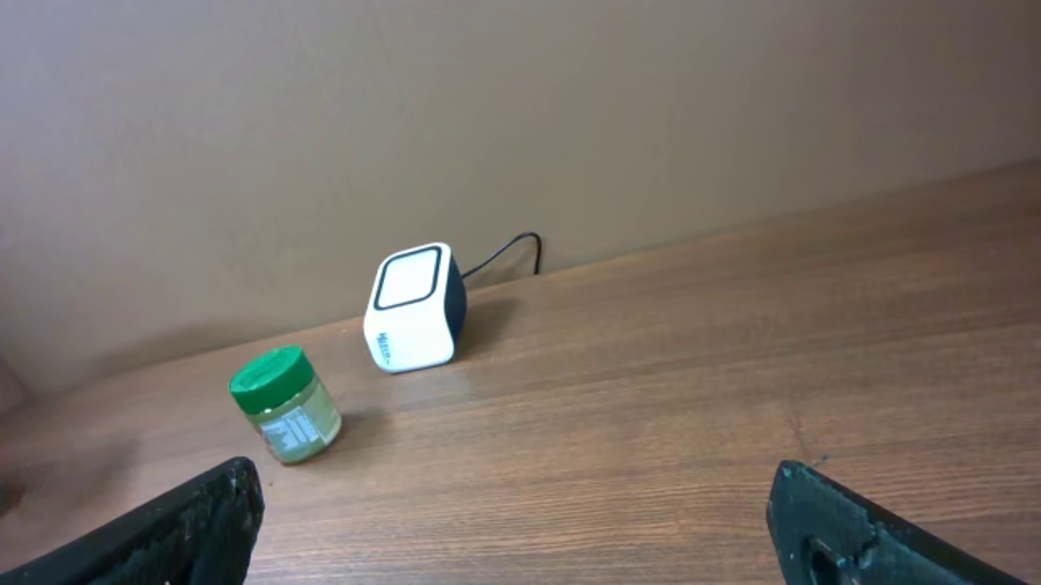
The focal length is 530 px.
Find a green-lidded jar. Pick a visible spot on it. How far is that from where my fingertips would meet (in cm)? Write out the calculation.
Where the fingertips would meet: at (514, 484), depth ≈ 9.5 cm
Green-lidded jar: at (280, 395), depth ≈ 42.8 cm
Ahead = object depth − fingertip depth = 42.8 − 9.5 = 33.3 cm
Right of the fingertips ≈ -19.1 cm
Down from the fingertips ≈ 5.1 cm
Total distance = √(ahead² + right² + down²) = √(33.3² + (-19.1)² + 5.1²) = 38.7 cm
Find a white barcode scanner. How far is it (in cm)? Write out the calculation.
Position in the image: (417, 301)
Edge pixels: (364, 318), (466, 297)
Apparent span = √((466 − 364)² + (318 − 297)²) = 104 px
Actual span ≈ 10.7 cm
Distance from the camera = focal length × actual span ÷ apparent span = 530 × 10.7 ÷ 104 = 54.5 cm
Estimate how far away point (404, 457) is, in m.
0.415
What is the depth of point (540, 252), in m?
0.643
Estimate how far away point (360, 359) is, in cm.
59.7
